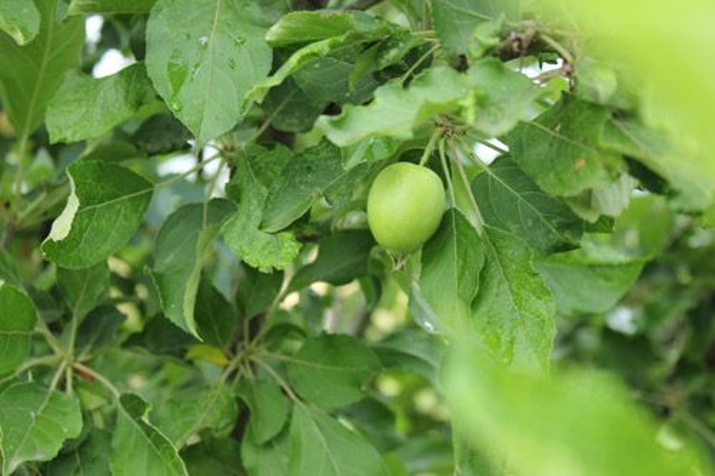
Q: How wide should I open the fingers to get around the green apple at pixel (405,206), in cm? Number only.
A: 3.0
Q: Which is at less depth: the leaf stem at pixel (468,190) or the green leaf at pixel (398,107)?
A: green leaf
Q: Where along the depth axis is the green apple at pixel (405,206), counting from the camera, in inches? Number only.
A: 24.5
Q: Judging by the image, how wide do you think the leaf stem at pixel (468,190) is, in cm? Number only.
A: 0.2
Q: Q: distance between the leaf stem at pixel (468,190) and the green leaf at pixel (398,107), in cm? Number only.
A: 10.3
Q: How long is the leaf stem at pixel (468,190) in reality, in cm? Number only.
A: 3.9
